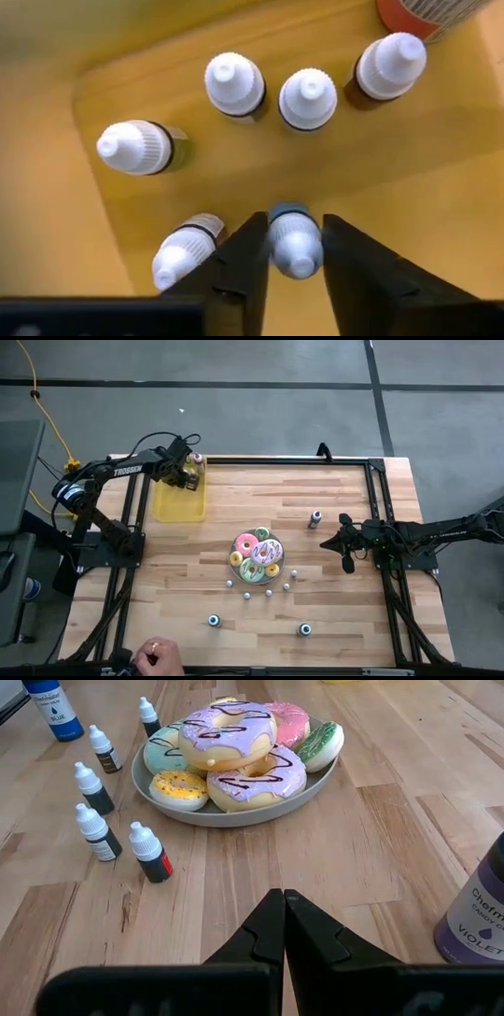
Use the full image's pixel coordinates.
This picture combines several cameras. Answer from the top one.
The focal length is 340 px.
Q1. How far from the camera would you say the tiny food coloring bottle seen at (296, 242) is? Roughly is fine.
A1. approx. 94mm

